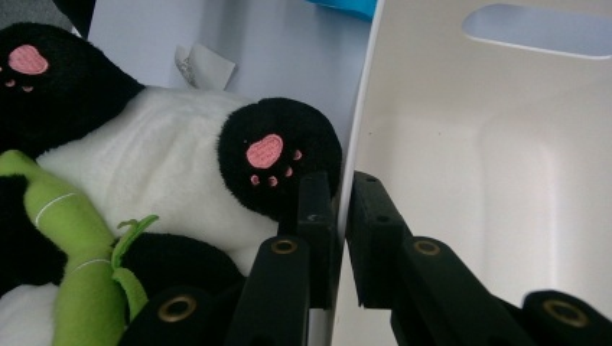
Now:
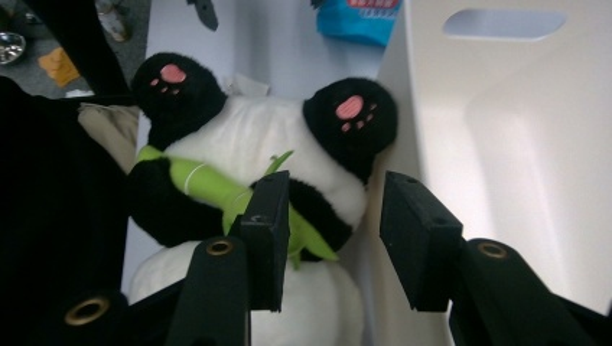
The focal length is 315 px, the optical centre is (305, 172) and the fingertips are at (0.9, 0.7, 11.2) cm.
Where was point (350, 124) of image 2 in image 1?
[259, 178]
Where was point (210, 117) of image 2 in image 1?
[102, 121]
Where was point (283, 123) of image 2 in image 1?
[193, 146]
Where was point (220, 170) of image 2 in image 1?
[90, 206]
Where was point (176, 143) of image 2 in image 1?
[52, 152]
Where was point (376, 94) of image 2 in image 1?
[305, 137]
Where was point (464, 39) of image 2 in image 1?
[493, 44]
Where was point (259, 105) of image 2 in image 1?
[168, 113]
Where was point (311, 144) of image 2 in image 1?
[220, 185]
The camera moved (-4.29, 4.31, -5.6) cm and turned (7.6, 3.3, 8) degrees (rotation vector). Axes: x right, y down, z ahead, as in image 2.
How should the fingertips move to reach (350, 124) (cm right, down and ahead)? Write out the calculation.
Match in image 1: (259, 178)
Lens distortion: small
Corrected for the turn = (259, 178) rotated by (-7.6, -3.3, -8) degrees = (244, 228)
Disparity in x = 244 - 350 = -106 px
Pixels from centre = 244 - 305 = -61 px
Depth = (focal length * move right - pixels from centre * move ahead) / disparity = (315 * (-4.29) - (-61) * (-5.6)) / (-106) = (-1351.35 - 341.6) / (-106) = -1692.95 / (-106) = 16.0 cm
Right of the camera = (x - centre x) * depth / focal length = (350 - 305) * 16.0 / 315 = 2.3 cm
Down from the camera = (y - centre y) * depth / focal length = (124 - 172) * 16.0 / 315 = -2.4 cm
Offset = (right, down, depth) - fingertips = (2.3, -2.4, 16.0) - (0.9, 0.7, 11.2) = (1.4, -3.1, 4.8) cm
Would closing now pinch that exact spot? no
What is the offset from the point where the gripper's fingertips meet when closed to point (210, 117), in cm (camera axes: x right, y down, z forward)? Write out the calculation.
Match in image 1: (102, 121)
Lens distortion: small
Corrected for the turn = (102, 121) rotated by (-7.6, -3.3, -8) degrees = (74, 193)
Disparity in x = 74 - 210 = -136 px
Pixels from centre = 74 - 305 = -231 px
Depth = (focal length * move right - pixels from centre * move ahead) / disparity = (315 * (-4.29) - (-231) * (-5.6)) / (-136) = (-1351.35 - 1293.6) / (-136) = -2644.95 / (-136) = 19.4 cm
Right of the camera = (x - centre x) * depth / focal length = (210 - 305) * 19.4 / 315 = -5.9 cm
Down from the camera = (y - centre y) * depth / focal length = (117 - 172) * 19.4 / 315 = -3.4 cm
Offset = (right, down, depth) - fingertips = (-5.9, -3.4, 19.4) - (0.9, 0.7, 11.2) = (-6.8, -4.1, 8.2) cm
Would closing now pinch that exact spot? no
